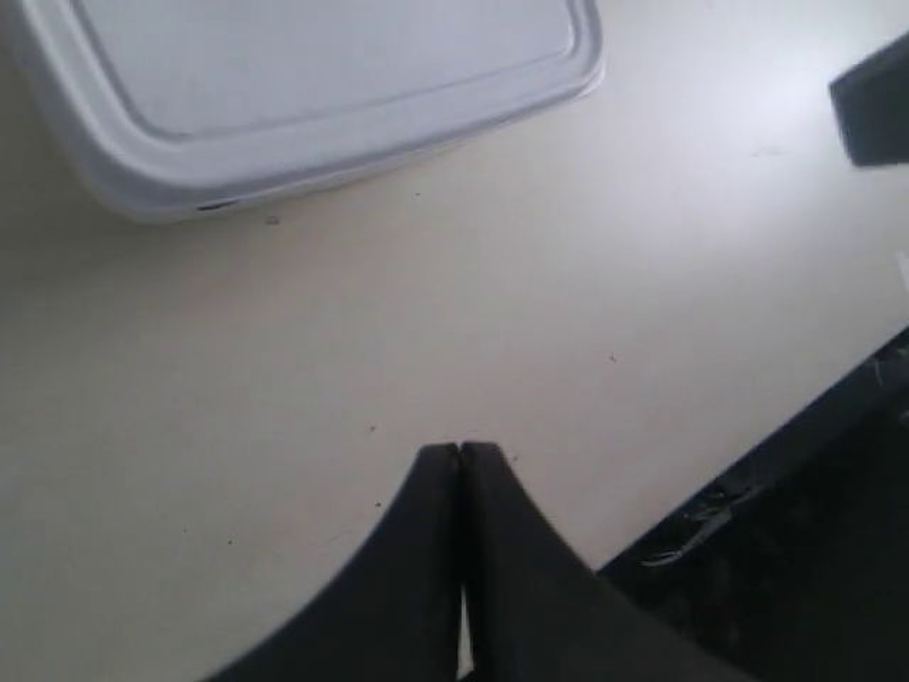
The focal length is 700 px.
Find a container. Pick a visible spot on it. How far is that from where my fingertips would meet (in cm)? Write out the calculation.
Where the fingertips would meet: pixel (461, 495), depth ≈ 12.0 cm
Container: pixel (327, 85), depth ≈ 20.5 cm
Forward = object depth - fingertip depth = 20.5 - 12.0 = 8.5 cm
Right of the fingertips ≈ -3.8 cm
Down from the fingertips ≈ -9.7 cm
Distance = √(forward² + right² + down²) = √(8.5² + (-3.8)² + (-9.7)²) = 13.4 cm
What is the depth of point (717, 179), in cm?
37.8
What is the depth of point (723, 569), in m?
0.34
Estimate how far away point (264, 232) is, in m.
0.25
